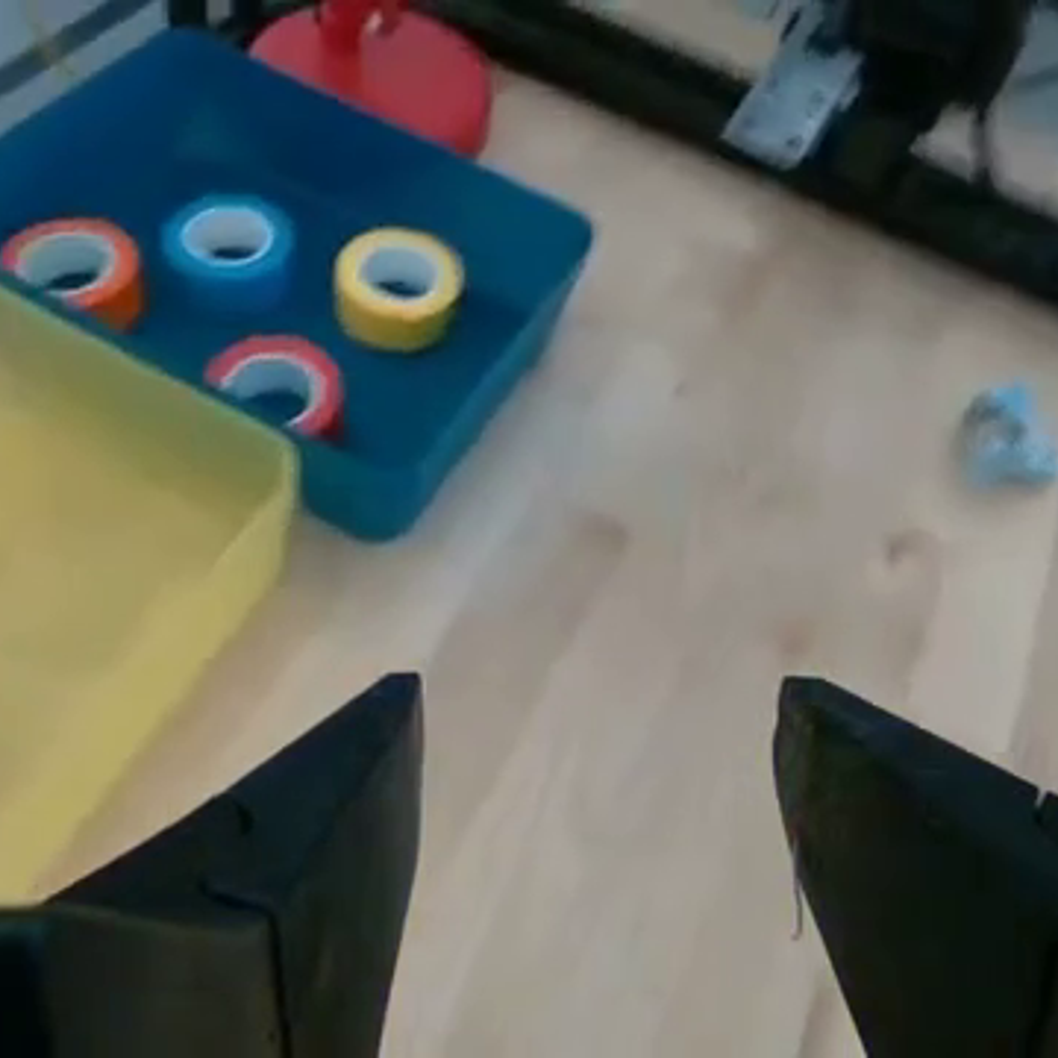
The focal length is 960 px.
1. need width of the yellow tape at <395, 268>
Maybe 2.4 inches.
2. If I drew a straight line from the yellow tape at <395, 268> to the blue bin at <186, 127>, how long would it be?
Somewhere around 6.0 inches.
